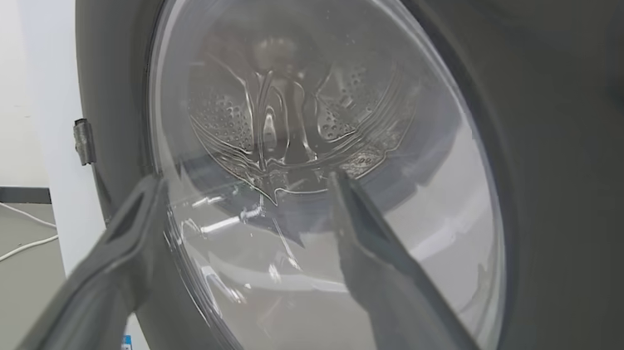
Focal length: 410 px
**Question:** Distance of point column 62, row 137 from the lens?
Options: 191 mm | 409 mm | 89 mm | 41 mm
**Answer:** 409 mm

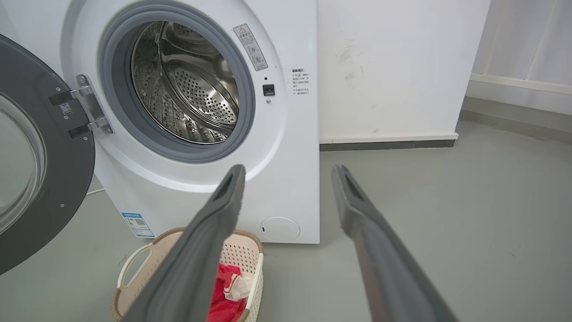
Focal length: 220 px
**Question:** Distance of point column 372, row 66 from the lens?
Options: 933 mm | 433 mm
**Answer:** 933 mm

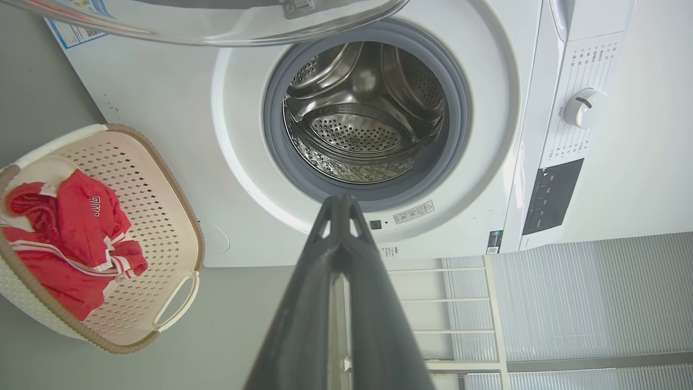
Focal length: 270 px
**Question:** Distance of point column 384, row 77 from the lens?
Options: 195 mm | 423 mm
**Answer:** 423 mm

